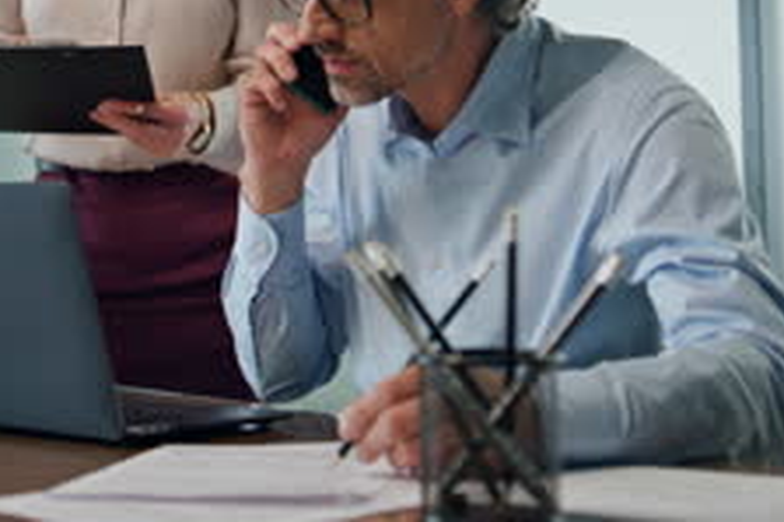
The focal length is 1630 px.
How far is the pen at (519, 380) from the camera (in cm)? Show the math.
Edge pixels: (608, 255), (534, 517)
True size across the view ≈ 13.7 cm
Size in pixels = √((608 - 534)² + (517 - 255)²) = 272 px
Depth = focal length × true size / size in pixels = 1630 × 13.7 / 272 = 82.1 cm
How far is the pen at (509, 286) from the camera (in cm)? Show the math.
Edge pixels: (510, 211), (509, 380)
True size across the view ≈ 8.7 cm
Size in pixels = √((510 - 509)² + (380 - 211)²) = 169 px
Depth = focal length × true size / size in pixels = 1630 × 8.7 / 169 = 83.9 cm
